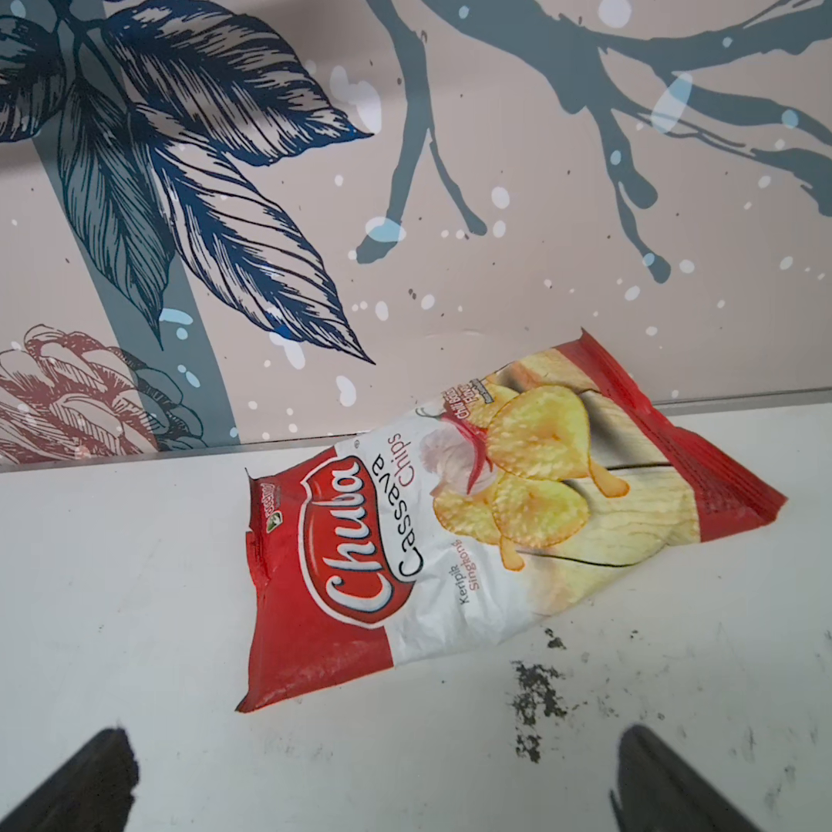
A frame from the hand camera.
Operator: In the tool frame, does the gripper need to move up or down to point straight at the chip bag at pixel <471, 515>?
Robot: down
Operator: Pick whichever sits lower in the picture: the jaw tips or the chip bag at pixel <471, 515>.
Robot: the jaw tips
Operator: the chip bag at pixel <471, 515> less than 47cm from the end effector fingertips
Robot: yes
